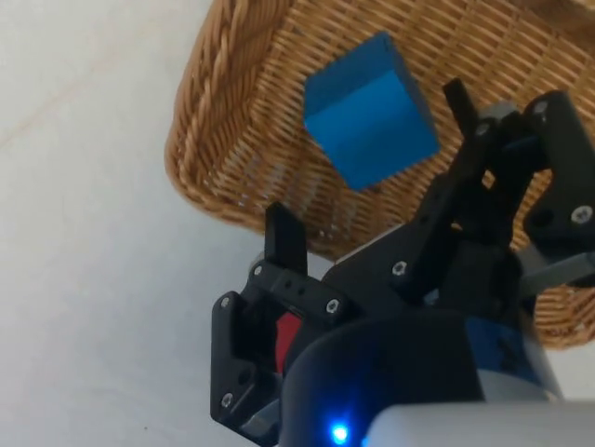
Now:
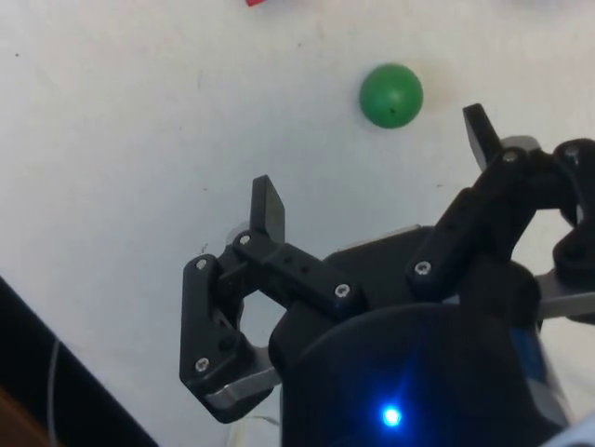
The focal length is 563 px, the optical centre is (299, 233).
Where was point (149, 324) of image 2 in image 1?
out of view
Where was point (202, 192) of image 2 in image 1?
out of view
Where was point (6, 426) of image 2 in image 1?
out of view
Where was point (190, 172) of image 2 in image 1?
out of view
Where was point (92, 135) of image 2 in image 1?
out of view
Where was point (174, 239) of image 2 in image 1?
out of view
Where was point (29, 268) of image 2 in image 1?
out of view
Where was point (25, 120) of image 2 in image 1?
out of view
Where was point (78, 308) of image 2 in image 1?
out of view
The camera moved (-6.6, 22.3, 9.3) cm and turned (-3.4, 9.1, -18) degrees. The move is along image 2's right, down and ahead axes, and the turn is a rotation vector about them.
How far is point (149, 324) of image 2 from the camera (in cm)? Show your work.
Same point in image 1: out of view, so can't triangulate
Estimated depth ≈ 62.3 cm
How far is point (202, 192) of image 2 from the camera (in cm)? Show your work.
Same point in image 1: out of view, so can't triangulate
Estimated depth ≈ 49.7 cm
